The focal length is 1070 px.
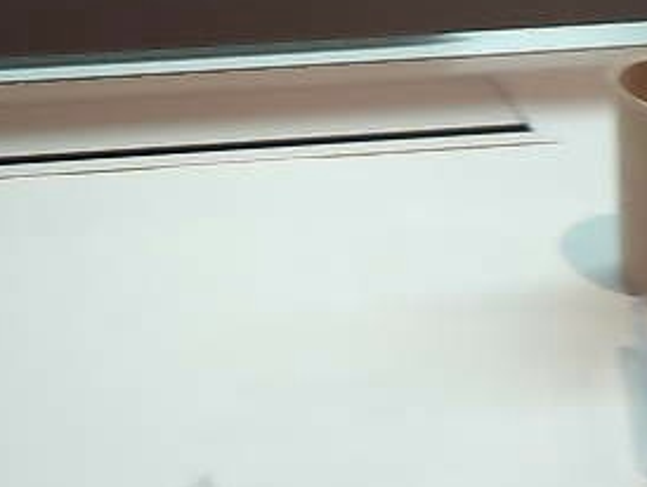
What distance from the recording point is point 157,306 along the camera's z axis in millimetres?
472

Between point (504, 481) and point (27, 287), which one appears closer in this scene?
point (504, 481)

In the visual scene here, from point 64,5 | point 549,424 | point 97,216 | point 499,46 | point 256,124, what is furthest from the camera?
point 499,46

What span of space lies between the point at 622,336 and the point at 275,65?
37.1cm

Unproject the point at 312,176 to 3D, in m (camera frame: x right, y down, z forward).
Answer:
(-0.006, -0.037, 0.584)

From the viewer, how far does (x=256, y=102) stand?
68.1 cm

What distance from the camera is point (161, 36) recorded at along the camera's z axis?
71.0 cm

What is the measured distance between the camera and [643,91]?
467 mm

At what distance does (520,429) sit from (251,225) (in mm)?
190

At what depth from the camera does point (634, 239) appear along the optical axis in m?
0.462

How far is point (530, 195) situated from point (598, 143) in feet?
0.272

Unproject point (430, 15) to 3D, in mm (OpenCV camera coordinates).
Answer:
(74, -156, 725)

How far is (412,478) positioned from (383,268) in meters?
0.140

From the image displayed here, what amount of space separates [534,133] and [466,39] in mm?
166

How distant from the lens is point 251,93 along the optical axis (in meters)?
0.694

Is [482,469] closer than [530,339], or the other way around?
[482,469]

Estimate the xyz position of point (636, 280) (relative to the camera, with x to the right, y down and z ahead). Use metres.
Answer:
(0.135, 0.015, 0.470)

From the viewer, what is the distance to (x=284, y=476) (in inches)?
14.89

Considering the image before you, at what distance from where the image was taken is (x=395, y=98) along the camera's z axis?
27.01 inches

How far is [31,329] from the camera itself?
0.459 metres

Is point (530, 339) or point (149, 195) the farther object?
point (149, 195)

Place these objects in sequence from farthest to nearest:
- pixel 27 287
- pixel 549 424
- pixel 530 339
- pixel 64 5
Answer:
pixel 64 5 > pixel 27 287 > pixel 530 339 > pixel 549 424

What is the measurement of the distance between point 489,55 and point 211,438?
441 mm
